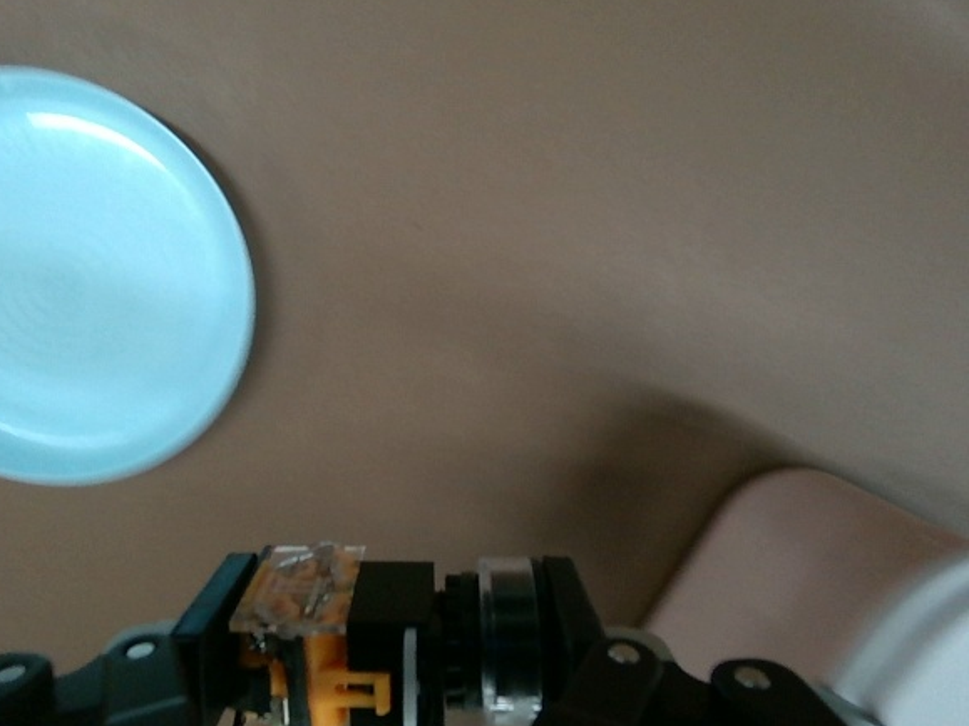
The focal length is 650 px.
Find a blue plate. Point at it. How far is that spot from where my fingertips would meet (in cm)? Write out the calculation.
Where the fingertips would meet: at (398, 605), depth ≈ 16.4 cm
Blue plate: at (77, 286), depth ≈ 30.2 cm
Forward = object depth − fingertip depth = 30.2 − 16.4 = 13.8 cm
Right of the fingertips ≈ -15.9 cm
Down from the fingertips ≈ -9.7 cm
Straight-line distance = √(forward² + right² + down²) = √(13.8² + (-15.9)² + (-9.7)²) = 23.2 cm
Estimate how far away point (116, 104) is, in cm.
27.8
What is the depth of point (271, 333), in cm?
32.3
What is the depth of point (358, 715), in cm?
12.4
